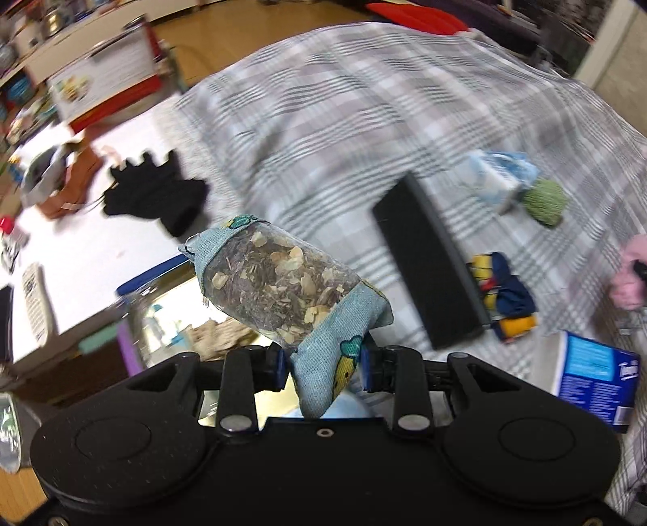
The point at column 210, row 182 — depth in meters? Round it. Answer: Approx. 0.43 m
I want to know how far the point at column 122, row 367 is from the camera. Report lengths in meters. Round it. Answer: Approx. 0.55 m
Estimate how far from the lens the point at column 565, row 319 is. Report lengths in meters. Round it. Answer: Approx. 0.27 m
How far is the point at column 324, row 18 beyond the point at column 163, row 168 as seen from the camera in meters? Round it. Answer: Approx. 1.00 m
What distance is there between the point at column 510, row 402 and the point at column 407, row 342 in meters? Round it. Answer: Approx. 0.22 m
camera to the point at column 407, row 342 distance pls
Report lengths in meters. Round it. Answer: Approx. 0.27 m
